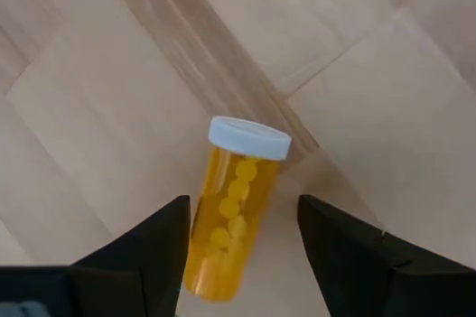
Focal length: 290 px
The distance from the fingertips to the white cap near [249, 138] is 3.3 centimetres.
